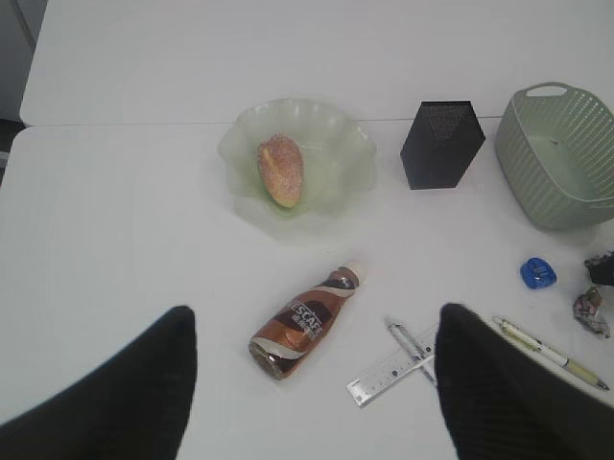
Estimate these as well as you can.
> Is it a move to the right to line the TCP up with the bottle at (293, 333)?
No
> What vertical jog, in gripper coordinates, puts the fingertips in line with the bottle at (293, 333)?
Down: 226 mm
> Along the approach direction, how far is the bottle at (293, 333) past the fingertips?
Around 324 mm
